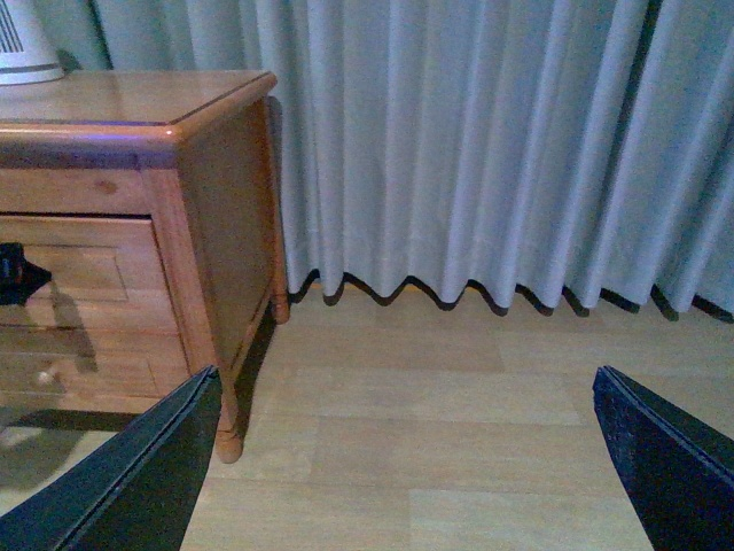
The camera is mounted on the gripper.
What's the camera's distance to the spot at (264, 389) (centimetres)? A rough figure will do. Answer: 82 cm
Camera-to-spot at (608, 67) range (centimetres)? A rough figure will do. Answer: 75 cm
Quick one: depth of the spot at (319, 463) (centimetres)? A rough figure will do. Answer: 69 cm
At what distance from the camera does the spot at (563, 348) appear (centimetres)? A rough figure will do. Answer: 91 cm
how about the spot at (537, 46), is it farther than 170 cm from the camera
True or false? Answer: false
depth check: the spot at (273, 37) vs the spot at (73, 218), which is farther Answer: the spot at (273, 37)
Q: distance between the spot at (537, 46) and the spot at (264, 389) (centimetres)? A rough figure will do. Answer: 75 cm
